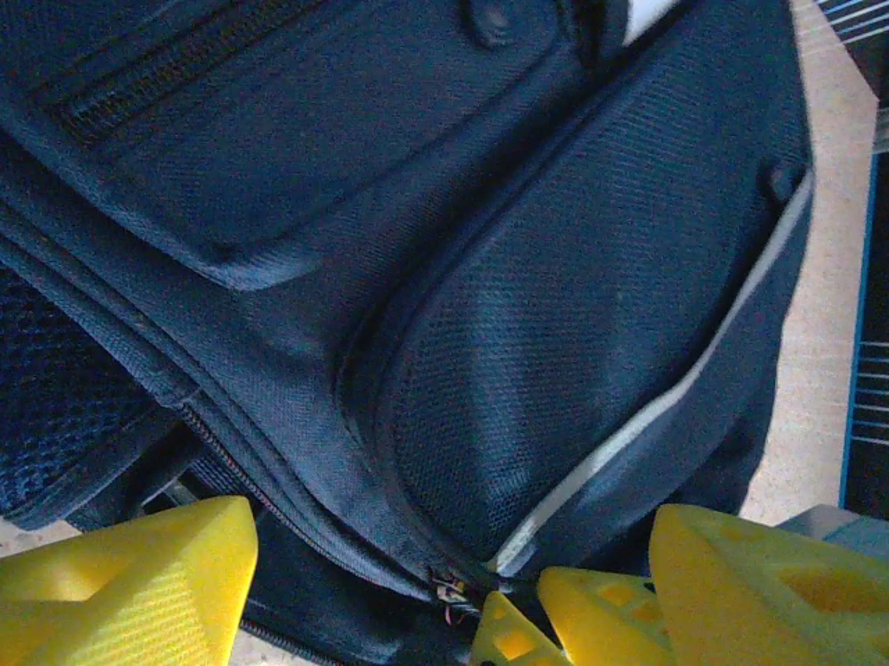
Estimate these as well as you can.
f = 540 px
### For the slowest grab of the grey trim strip at 667,403, should the gripper parked at the left or right edge of the picture be used?
left

### If the grey trim strip at 667,403 were dragged vertically to the bottom of the photo, would the bottom-right quarter contain it?
yes

